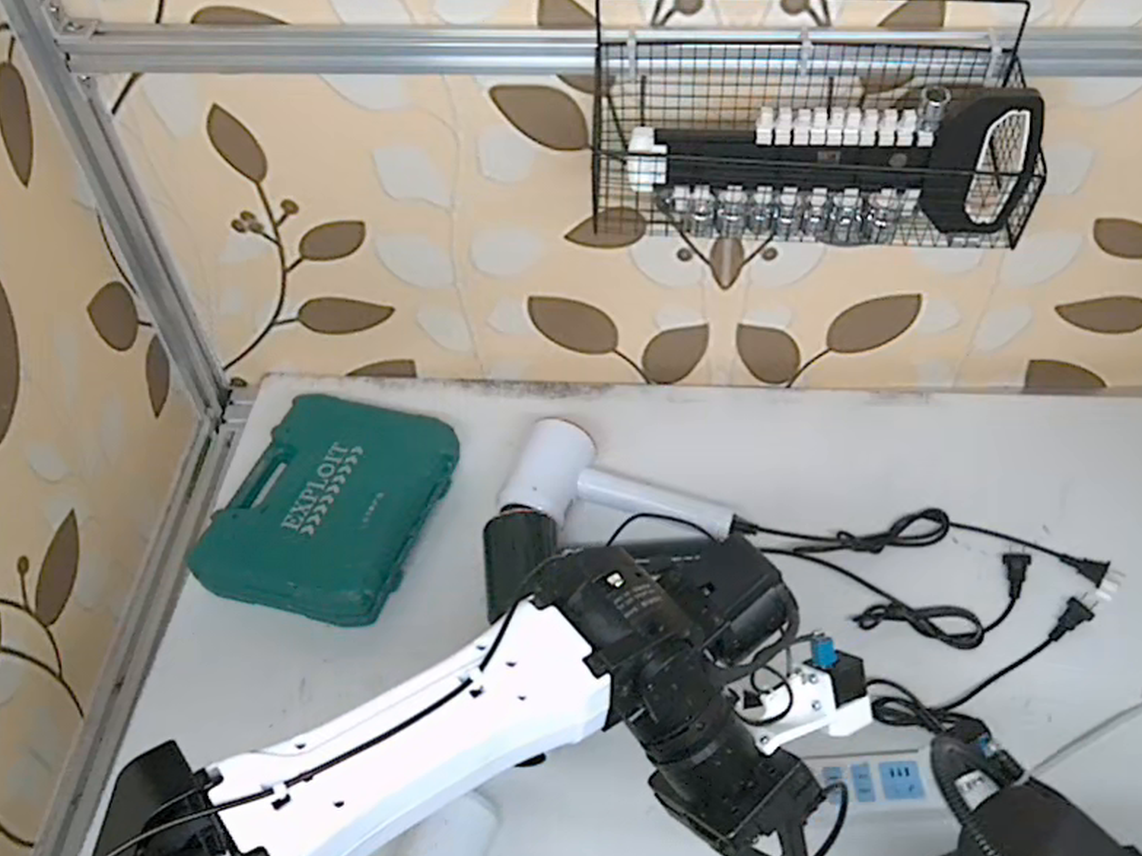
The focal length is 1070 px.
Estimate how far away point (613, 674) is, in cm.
51.7
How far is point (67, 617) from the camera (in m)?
0.988
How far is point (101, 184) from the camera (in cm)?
102.5
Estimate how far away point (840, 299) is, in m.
1.174
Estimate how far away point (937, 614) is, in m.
1.027
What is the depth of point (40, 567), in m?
0.957
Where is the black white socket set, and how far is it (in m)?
(961, 158), 0.848 m
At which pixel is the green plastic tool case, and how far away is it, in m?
(325, 522), 1.054 m
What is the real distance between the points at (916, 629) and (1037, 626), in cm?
11.9
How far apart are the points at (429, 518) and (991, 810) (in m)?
0.681
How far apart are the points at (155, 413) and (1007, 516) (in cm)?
92.1
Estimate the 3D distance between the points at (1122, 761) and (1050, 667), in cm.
10.8
